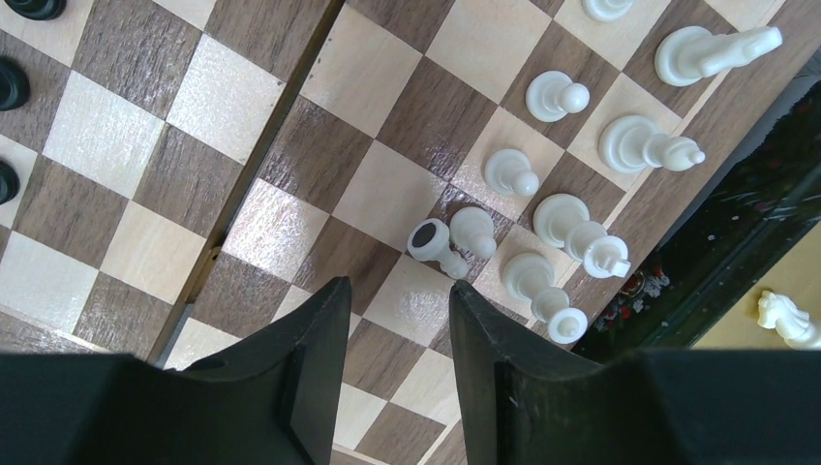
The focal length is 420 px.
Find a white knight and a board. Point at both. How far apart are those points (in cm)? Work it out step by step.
White knight: pixel (788, 321), depth ~ 19.3 cm
Board: pixel (126, 136), depth ~ 13.5 cm
Difference in the image plane ~ 27.8 cm
Depth difference = 19.3 - 13.5 = 5.8 cm
Distance = sqrt(difference in the image plane**2 + depth difference**2) = sqrt(27.8**2 + 5.8**2) = 28.4 cm
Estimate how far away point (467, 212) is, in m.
0.147
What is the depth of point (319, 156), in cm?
14.0
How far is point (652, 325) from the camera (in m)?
0.156
